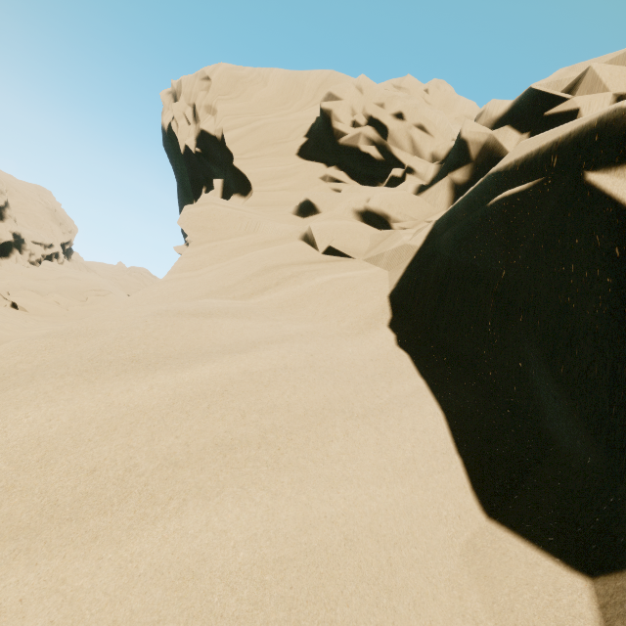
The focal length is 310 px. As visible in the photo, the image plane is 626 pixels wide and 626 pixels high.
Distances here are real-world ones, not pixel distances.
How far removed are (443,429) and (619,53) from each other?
6214mm

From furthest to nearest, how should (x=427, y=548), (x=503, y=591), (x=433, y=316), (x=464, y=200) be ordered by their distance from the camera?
1. (x=464, y=200)
2. (x=433, y=316)
3. (x=427, y=548)
4. (x=503, y=591)

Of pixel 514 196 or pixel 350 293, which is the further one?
pixel 350 293

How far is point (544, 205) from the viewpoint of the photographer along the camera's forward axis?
1929 mm

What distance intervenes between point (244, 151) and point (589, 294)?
44.1 feet

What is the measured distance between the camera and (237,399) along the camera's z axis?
67.8 inches

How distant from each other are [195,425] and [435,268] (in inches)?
94.9

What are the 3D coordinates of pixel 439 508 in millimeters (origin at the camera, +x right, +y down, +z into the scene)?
(619, 954, 1530)

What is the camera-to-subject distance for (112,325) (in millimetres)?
2443

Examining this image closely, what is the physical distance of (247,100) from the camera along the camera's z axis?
17.4 m

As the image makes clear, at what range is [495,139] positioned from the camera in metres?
5.21

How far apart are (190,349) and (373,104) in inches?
445

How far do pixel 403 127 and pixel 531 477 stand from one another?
980 centimetres

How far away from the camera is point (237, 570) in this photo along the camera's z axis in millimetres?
1021

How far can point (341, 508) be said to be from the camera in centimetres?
132

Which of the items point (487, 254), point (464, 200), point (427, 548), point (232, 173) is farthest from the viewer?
point (232, 173)

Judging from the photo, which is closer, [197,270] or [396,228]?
[197,270]

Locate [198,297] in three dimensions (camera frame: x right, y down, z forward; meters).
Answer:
(-1.30, -0.17, 3.54)

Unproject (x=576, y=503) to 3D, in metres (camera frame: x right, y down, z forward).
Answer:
(1.19, 0.86, 1.41)

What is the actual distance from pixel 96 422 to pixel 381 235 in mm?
4543

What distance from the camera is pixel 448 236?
2.96 metres

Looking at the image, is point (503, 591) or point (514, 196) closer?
point (503, 591)

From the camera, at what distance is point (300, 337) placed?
8.20ft
